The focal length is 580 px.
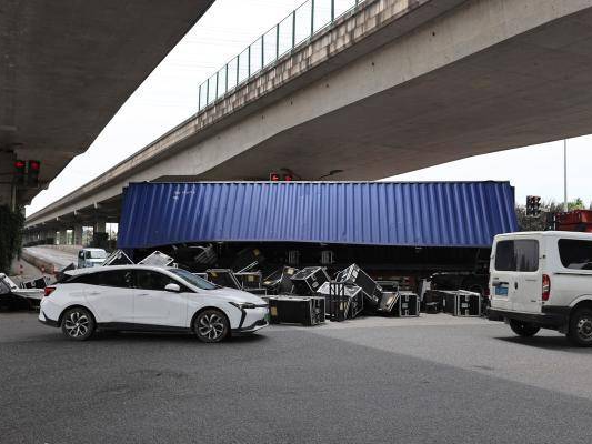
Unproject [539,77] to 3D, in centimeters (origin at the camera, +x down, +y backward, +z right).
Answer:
(-426, -1702, 714)

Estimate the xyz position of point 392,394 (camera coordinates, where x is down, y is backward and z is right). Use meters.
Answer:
(2.03, -6.86, 1.14)

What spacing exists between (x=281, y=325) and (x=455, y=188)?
8.24 metres

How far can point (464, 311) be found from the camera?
1652 centimetres

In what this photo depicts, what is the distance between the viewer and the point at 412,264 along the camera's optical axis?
18834 mm

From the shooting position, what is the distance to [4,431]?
5379 mm

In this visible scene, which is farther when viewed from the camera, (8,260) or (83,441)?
(8,260)

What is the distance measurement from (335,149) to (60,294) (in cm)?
1855

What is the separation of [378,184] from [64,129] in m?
12.1

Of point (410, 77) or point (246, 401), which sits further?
point (410, 77)

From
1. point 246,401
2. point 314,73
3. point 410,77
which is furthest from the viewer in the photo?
point 314,73

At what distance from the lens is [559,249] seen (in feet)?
35.7

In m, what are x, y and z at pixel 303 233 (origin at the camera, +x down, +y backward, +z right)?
(0.37, -18.39, 0.25)

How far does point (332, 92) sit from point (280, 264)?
678 centimetres

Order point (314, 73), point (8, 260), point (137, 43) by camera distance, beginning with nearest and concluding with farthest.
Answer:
1. point (137, 43)
2. point (314, 73)
3. point (8, 260)

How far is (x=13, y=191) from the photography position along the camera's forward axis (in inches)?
1126

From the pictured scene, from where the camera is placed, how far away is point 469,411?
20.2ft

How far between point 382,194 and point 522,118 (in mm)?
6901

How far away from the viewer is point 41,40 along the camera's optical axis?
510 inches

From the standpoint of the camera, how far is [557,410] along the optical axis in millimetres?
6280

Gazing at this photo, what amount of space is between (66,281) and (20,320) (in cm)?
399

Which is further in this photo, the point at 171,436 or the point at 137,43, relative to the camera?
the point at 137,43

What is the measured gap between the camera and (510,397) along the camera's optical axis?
22.3 ft
